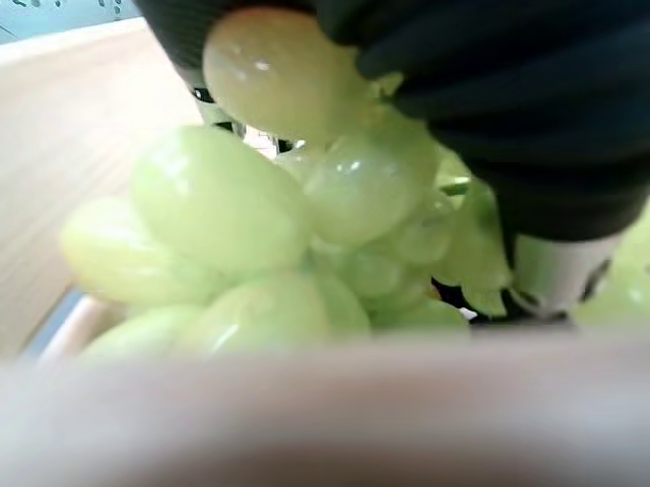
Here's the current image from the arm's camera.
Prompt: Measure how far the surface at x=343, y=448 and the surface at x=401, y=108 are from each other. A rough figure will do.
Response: The direct distance between the surface at x=343, y=448 and the surface at x=401, y=108 works out to 3 inches.

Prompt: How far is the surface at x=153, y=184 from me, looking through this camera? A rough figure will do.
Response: In this image, the depth of the surface at x=153, y=184 is roughly 3 inches.

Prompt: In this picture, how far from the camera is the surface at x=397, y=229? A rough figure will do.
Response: The surface at x=397, y=229 has a depth from the camera of 3 inches.

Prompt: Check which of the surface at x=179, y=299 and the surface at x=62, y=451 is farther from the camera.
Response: As for the surface at x=179, y=299 and the surface at x=62, y=451, the farther away is the surface at x=179, y=299.

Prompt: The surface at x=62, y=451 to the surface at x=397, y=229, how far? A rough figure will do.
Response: The Euclidean distance from the surface at x=62, y=451 to the surface at x=397, y=229 measures 3 inches.

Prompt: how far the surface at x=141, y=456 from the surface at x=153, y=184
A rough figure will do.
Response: The distance of the surface at x=141, y=456 from the surface at x=153, y=184 is about 2 inches.

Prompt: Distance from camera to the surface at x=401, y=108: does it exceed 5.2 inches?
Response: No.

